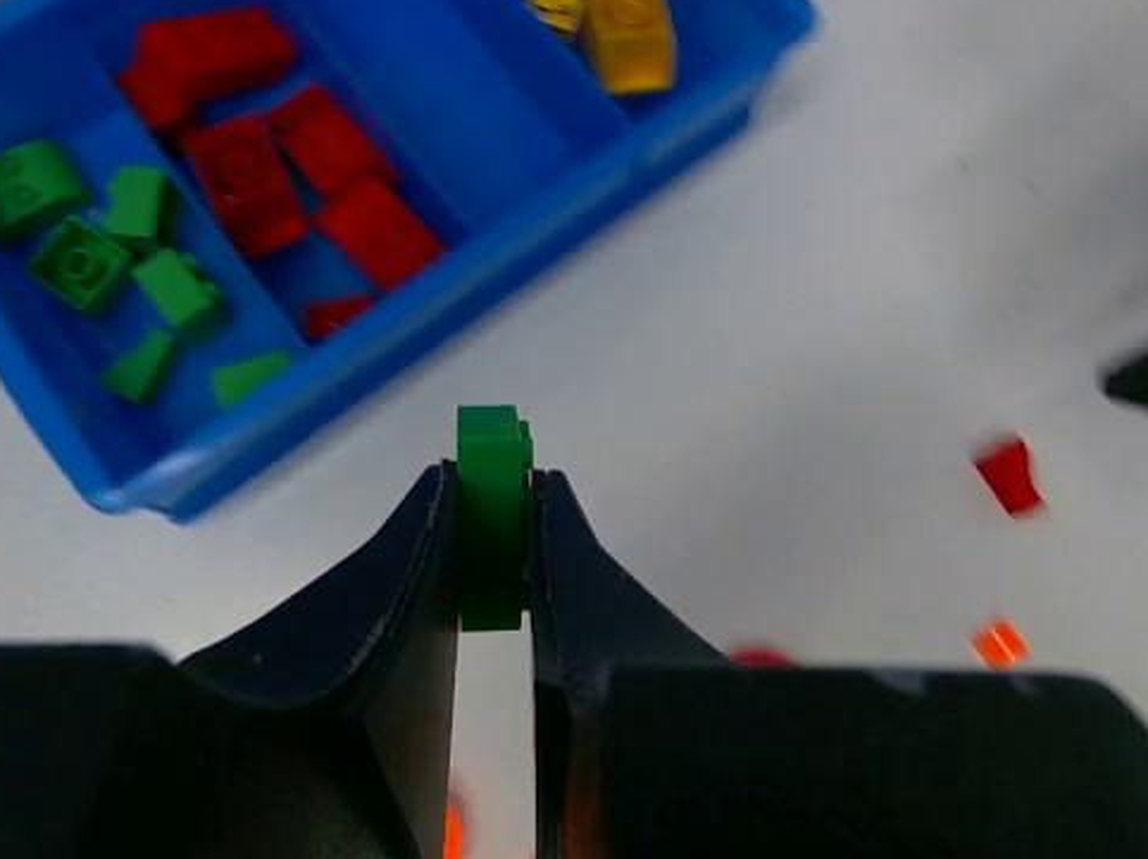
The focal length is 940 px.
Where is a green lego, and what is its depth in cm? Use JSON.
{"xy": [22, 189], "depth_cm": 40.4}
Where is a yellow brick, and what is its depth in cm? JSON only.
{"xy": [629, 34], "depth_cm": 42.3}
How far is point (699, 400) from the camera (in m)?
0.432
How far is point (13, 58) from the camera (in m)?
0.374
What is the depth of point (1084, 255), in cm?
46.8
